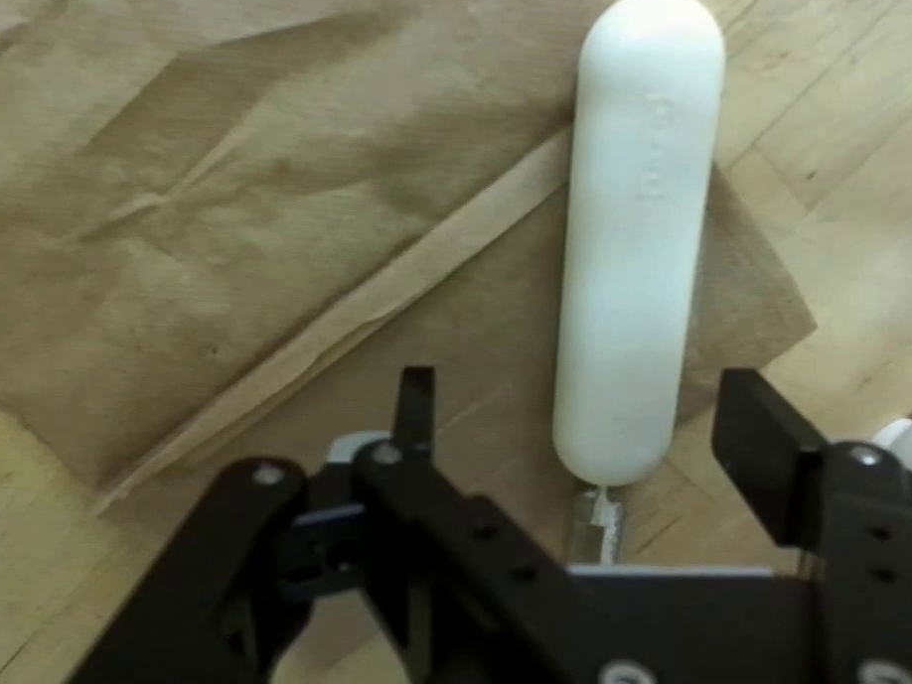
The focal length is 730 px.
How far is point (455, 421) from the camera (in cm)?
18.6
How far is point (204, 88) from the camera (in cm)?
15.0
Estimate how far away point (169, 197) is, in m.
0.158
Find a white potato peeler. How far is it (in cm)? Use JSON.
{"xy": [640, 237], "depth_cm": 15.6}
